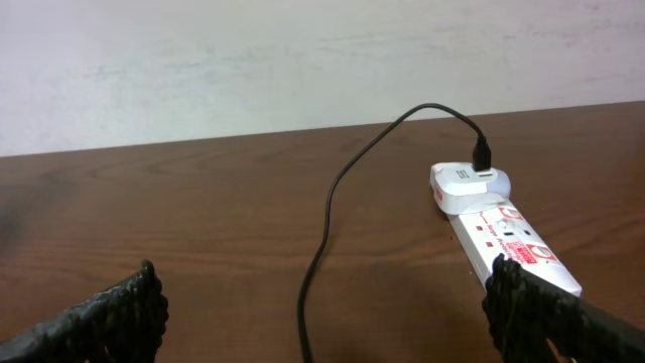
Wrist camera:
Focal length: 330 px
Of the surface at <396, 276> and the surface at <242, 209>, the camera is farther from the surface at <242, 209>.
Along the camera's viewing axis, the surface at <337, 114> is 0.602 metres out.
The estimated depth of the surface at <299, 50> from the camera is 0.544 metres.
The z-distance from the camera to the surface at <395, 156> is 0.491 metres.
The picture puts the surface at <32, 278> at a depth of 0.356 metres.
In this image, the depth of the surface at <277, 69> is roughly 0.558 metres.
